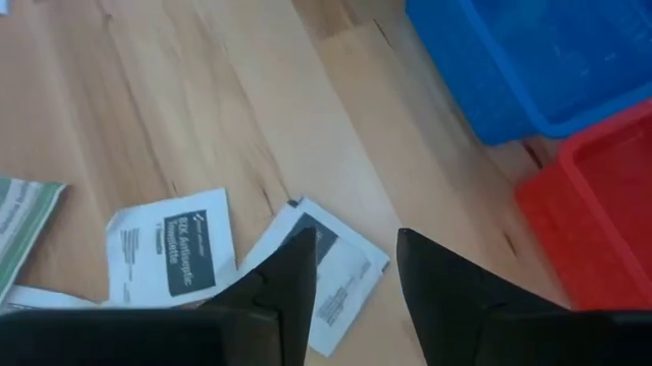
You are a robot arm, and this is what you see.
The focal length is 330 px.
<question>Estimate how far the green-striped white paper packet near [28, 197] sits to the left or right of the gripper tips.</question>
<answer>Left: 15.5 centimetres</answer>
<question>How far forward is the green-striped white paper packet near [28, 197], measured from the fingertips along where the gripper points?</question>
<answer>4.9 centimetres</answer>
